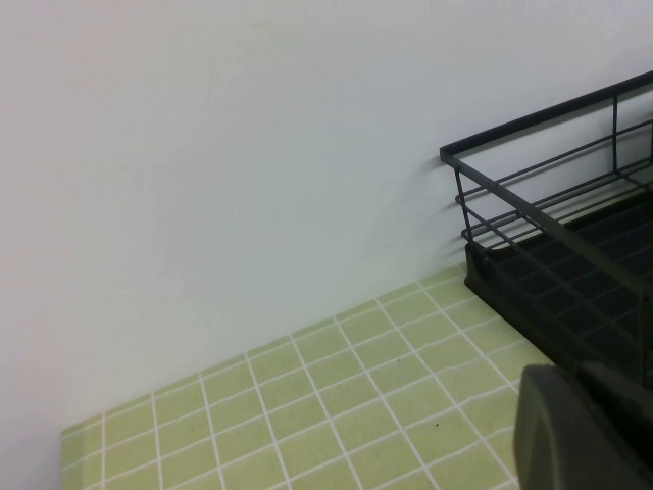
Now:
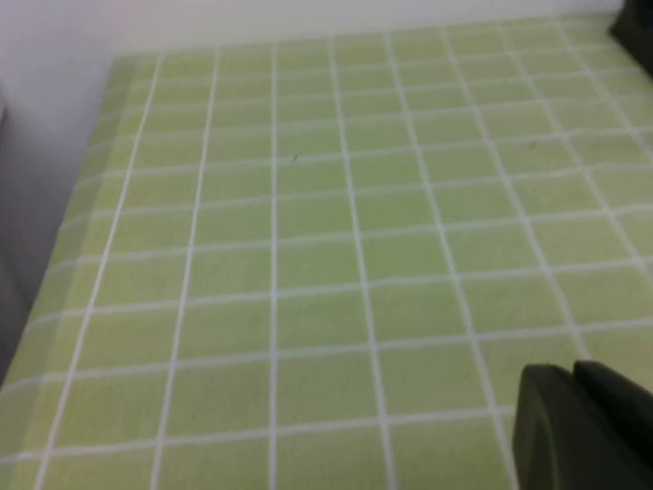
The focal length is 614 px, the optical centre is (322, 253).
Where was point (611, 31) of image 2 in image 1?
[465, 284]
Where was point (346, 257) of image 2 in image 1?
out of view
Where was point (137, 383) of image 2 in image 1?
out of view
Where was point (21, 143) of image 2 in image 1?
out of view
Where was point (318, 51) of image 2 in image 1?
[239, 369]
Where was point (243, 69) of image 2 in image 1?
[179, 409]
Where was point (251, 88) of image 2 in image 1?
[190, 428]
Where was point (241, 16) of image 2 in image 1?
[166, 362]
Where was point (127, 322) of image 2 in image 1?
out of view
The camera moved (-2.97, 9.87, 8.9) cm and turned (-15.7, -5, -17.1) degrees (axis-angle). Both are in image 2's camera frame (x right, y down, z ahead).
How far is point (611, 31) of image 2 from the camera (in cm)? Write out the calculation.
Match in image 1: (465, 284)
Lens distortion: small
Corrected for the turn = (465, 284) rotated by (15.7, 5, 17.1) degrees = (534, 166)
Disparity in y = 166 - 31 = 135 px
Pixels from centre = 166 - 253 = -87 px
Depth = (focal length * move down - pixels from centre * move ahead) / disparity = (614 * 9.87 - (-87) * 8.9) / 135 = (6060.18 - (-774.3)) / 135 = 6834.48 / 135 = 50.6 cm
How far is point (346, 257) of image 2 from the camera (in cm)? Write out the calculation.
Match in image 1: out of view, so can't triangulate
Estimated depth: about 34.2 cm
